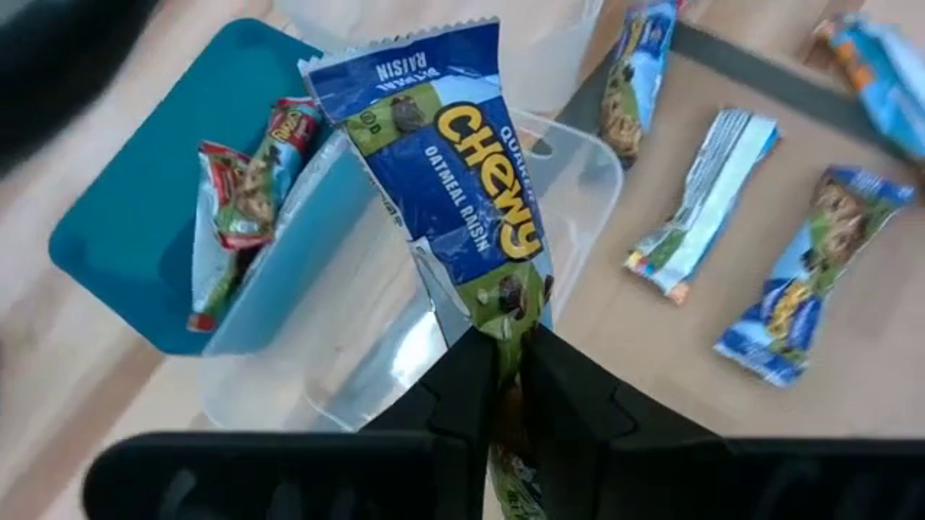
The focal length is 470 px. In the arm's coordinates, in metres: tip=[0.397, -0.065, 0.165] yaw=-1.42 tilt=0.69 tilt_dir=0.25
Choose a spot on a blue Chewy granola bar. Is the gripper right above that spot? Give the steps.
Blue Chewy granola bar: pixel (451, 202)
Going straight down, the gripper lands at: (511, 394)
Error right in the picture ≈ -0.011 m
Error up in the picture ≈ 0.025 m
Picture right, in the arm's axes = (cos(yaw), sin(yaw)) = (cos(-1.42), sin(-1.42)) = (0.150, -0.989)
Picture up, in the arm's axes = (-sin(yaw), cos(yaw)) = (0.989, 0.150)
Move = error right · picture right + error up · picture up = -0.011 · (0.150, -0.989) + 0.025 · (0.989, 0.150) = (0.023, 0.015) m
New position = tip + move = (0.397, -0.065) + (0.023, 0.015) = (0.420, -0.050) m
Length of the move = √(0.023² + 0.015²) = 0.027 m
Lined up (within 0.02 m)? 0.027 ≥ 0.02, so no
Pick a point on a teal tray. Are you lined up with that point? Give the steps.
Teal tray: pixel (138, 253)
Going straight down, the gripper lands at: (511, 394)
Error right in the picture ≈ -0.241 m
Error up in the picture ≈ 0.089 m
Picture right, in the arm's axes = (cos(yaw), sin(yaw)) = (cos(-1.42), sin(-1.42)) = (0.150, -0.989)
Picture up, in the arm's axes = (-sin(yaw), cos(yaw)) = (0.989, 0.150)
Move = error right · picture right + error up · picture up = -0.241 · (0.150, -0.989) + 0.089 · (0.989, 0.150) = (0.052, 0.252) m
New position = tip + move = (0.397, -0.065) + (0.052, 0.252) = (0.449, 0.187) m
Length of the move = √(0.052² + 0.252²) = 0.257 m
Lined up (within 0.02 m)? 0.257 ≥ 0.02, so no
